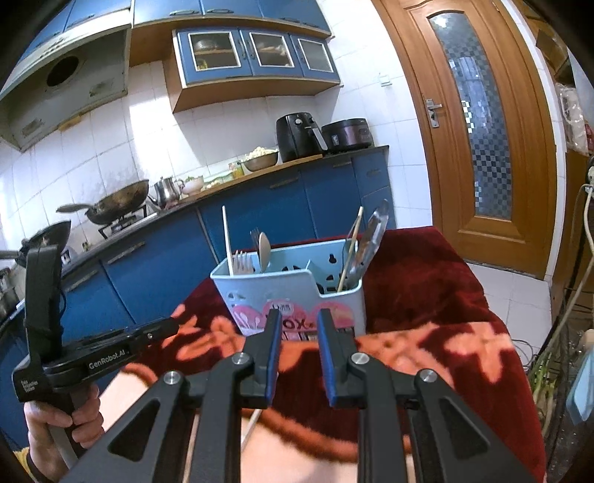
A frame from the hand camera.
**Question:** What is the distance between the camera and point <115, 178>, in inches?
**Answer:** The range from the camera to point <115, 178> is 32.7 inches.

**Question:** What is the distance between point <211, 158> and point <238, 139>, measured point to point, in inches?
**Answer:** The direct distance between point <211, 158> and point <238, 139> works out to 8.6 inches.

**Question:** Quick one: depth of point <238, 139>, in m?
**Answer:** The distance between the lens and point <238, 139> is 1.223 meters.

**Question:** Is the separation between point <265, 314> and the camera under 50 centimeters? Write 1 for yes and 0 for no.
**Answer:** 1

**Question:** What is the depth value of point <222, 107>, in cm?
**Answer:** From the lens, point <222, 107> is about 110.6 centimeters away.

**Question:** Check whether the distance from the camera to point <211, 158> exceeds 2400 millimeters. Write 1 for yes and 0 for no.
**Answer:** 0

